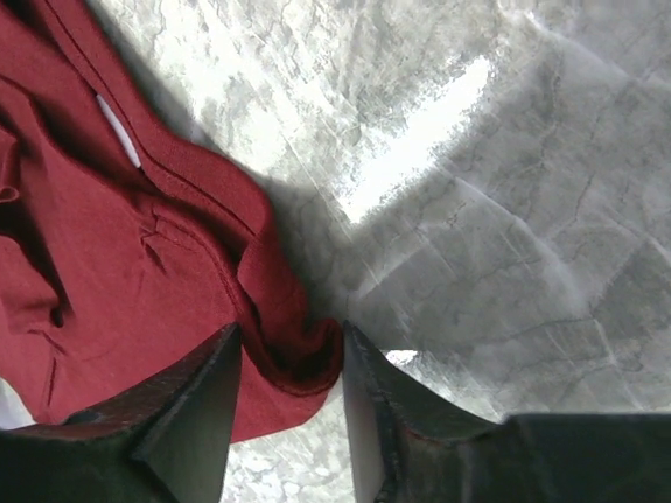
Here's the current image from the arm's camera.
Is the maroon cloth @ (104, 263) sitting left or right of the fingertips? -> left
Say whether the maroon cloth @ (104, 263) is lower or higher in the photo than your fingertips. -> higher
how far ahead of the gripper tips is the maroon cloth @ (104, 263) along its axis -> roughly 2.4 inches
